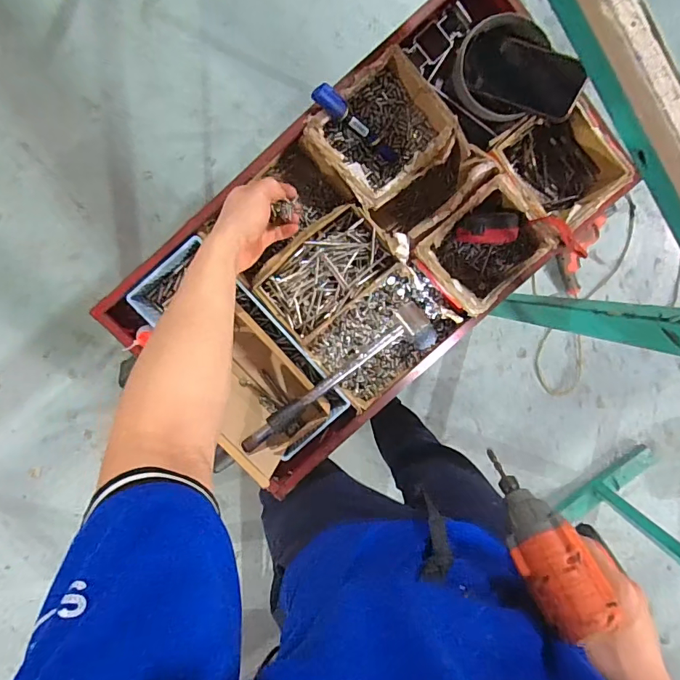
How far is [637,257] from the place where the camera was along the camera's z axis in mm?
1308

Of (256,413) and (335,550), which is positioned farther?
(256,413)

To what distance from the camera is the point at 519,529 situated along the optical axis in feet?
1.353

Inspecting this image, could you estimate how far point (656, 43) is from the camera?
0.395 meters

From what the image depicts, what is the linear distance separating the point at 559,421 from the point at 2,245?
64.05 inches

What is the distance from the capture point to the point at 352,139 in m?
0.587

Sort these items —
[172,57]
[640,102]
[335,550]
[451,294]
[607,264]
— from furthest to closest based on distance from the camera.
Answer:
[607,264]
[172,57]
[451,294]
[335,550]
[640,102]

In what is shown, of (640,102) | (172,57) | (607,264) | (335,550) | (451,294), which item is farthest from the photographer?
(607,264)

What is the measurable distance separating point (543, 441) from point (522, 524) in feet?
3.520

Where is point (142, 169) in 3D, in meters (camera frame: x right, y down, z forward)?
(-0.516, -0.445, 1.179)

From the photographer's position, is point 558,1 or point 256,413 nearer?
point 558,1

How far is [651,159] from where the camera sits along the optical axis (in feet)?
1.459

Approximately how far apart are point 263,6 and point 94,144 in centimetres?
55.7

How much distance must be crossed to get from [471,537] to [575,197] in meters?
0.476

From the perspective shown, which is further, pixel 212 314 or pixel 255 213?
pixel 255 213

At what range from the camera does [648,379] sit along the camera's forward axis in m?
1.373

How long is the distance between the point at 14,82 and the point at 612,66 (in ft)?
4.278

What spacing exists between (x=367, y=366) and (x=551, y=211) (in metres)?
0.345

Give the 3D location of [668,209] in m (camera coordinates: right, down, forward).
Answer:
(0.337, -0.134, 0.463)

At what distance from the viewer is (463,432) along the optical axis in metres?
1.343

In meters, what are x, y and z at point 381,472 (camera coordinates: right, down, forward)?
(0.118, 0.374, 1.272)

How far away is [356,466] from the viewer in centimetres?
128.3

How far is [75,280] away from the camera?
1.214 m
